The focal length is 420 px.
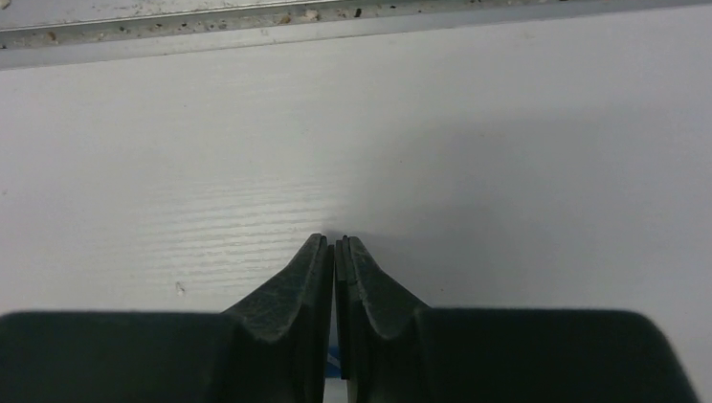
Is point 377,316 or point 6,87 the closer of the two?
point 377,316

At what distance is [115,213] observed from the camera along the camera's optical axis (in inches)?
6.05

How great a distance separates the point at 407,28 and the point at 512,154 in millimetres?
61

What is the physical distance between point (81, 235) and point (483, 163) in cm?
15.2

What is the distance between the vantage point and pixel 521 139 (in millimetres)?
149

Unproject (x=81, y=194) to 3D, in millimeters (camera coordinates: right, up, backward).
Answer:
(-105, 3, -155)

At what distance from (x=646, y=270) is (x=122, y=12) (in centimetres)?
21.7

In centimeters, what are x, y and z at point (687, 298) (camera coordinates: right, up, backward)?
(11.3, -3.3, -14.4)

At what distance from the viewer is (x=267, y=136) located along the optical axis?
152mm

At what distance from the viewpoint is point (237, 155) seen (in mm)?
153

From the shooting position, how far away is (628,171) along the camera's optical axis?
147 mm

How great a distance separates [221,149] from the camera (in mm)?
153

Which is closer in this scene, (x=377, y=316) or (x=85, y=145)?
(x=377, y=316)

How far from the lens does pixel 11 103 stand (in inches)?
6.18

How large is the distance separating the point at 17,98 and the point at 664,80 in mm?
243

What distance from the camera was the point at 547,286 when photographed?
0.147 m

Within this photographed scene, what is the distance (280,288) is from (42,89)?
5.49 inches

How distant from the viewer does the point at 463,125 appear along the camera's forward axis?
150mm

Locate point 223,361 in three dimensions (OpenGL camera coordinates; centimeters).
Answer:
(-1.2, -1.4, -3.7)

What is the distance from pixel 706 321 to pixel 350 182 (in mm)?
130
